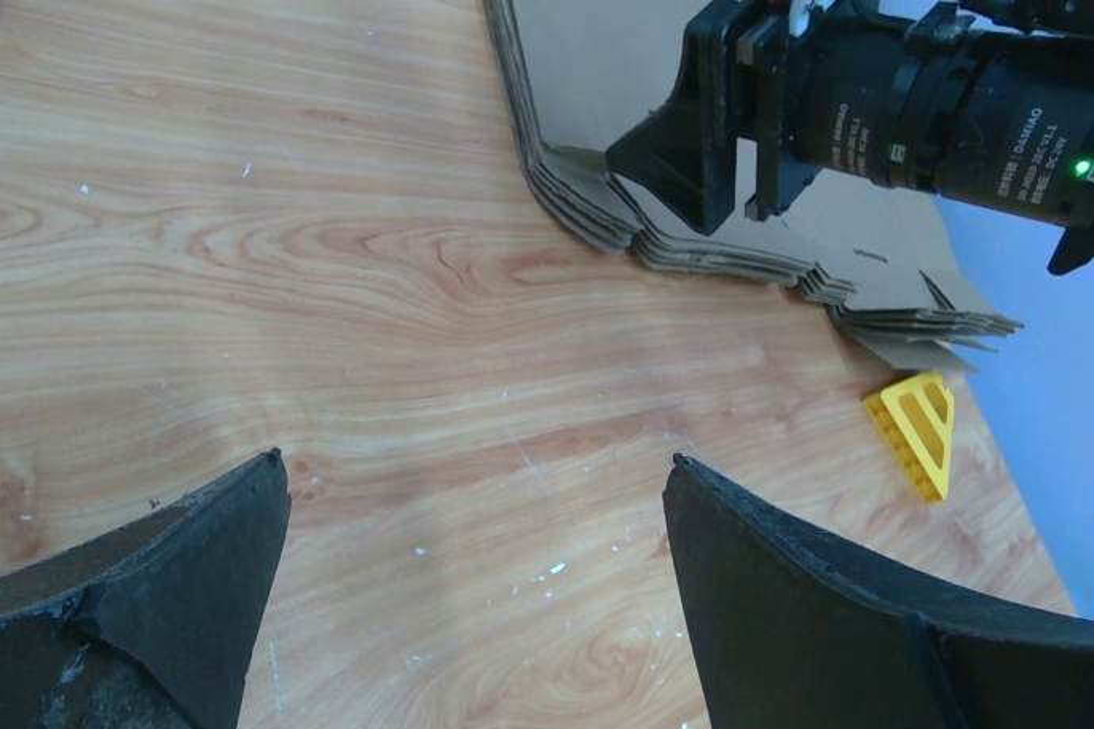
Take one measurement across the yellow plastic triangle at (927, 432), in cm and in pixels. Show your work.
Real size ≈ 7.9 cm
Opposite edges: (898, 383), (950, 469)
Size in pixels = sqrt((950 - 898)^2 + (469 - 383)^2) = 100 px
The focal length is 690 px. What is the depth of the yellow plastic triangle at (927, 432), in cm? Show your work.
Distance = focal length * real size / size in pixels = 690 * 7.9 / 100 = 54.5 cm
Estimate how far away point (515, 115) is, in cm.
40.1
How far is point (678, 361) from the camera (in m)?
0.413
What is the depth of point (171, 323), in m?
0.249
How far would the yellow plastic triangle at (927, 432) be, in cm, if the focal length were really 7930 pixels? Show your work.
Distance = focal length * real size / size in pixels = 7930 * 7.9 / 100 = 626.5 cm
